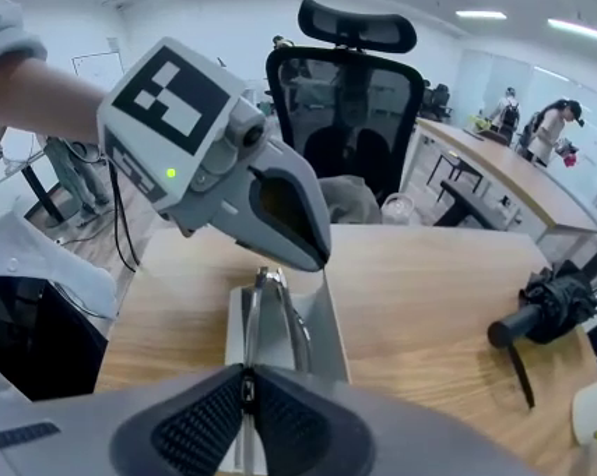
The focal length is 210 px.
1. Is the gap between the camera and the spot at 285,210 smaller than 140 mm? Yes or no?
no
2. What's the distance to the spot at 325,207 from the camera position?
184 mm
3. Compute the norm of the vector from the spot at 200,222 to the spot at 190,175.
40 mm
